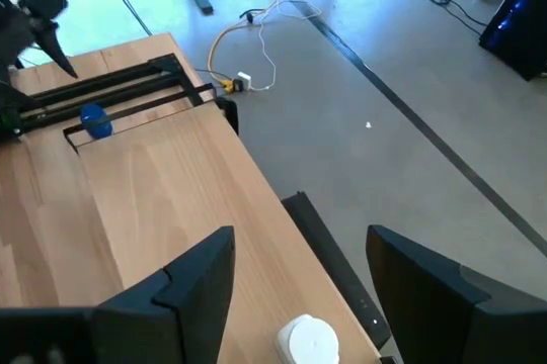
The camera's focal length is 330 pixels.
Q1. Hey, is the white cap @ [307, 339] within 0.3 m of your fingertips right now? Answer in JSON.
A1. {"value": true}

